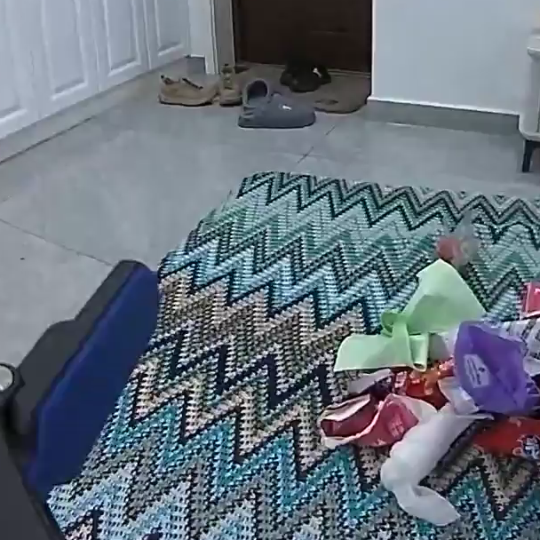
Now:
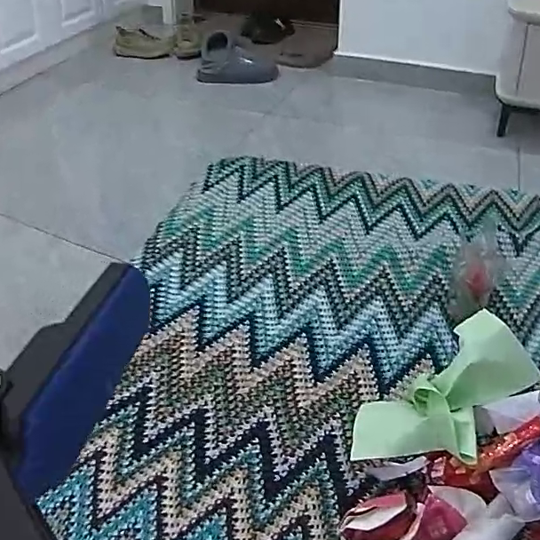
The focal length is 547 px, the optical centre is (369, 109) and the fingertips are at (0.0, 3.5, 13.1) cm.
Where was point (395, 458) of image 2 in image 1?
[366, 370]
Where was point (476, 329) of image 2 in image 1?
[432, 273]
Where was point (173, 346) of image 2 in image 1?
[207, 303]
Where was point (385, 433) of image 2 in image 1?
[360, 354]
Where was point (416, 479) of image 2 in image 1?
[380, 385]
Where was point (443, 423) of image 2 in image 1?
[402, 340]
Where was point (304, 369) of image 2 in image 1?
[308, 319]
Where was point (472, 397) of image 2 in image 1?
[429, 326]
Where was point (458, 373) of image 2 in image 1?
[416, 306]
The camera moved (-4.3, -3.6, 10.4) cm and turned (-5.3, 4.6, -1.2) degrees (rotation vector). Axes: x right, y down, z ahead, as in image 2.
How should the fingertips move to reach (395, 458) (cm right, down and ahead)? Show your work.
In image 1: (366, 370)
Lens distortion: too large to triangulate
Estimated depth ~ 23.7 cm
Right of the camera ~ 1.3 cm
Down from the camera ~ 17.8 cm
From the fingertips = (right, down, depth) - fingertips = (1.3, 17.8, 23.7) - (0.0, 3.5, 13.1) = (1.3, 14.3, 10.6) cm
Would closing now pinch that exact spot? no
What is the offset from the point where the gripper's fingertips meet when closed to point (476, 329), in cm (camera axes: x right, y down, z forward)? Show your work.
In image 1: (432, 273)
Lens distortion: too large to triangulate
Estimated depth ~ 25.9 cm
Right of the camera ~ 5.5 cm
Down from the camera ~ 11.2 cm
From the fingertips = (right, down, depth) - fingertips = (5.5, 11.2, 25.9) - (0.0, 3.5, 13.1) = (5.5, 7.7, 12.8) cm
Would closing now pinch that exact spot? no
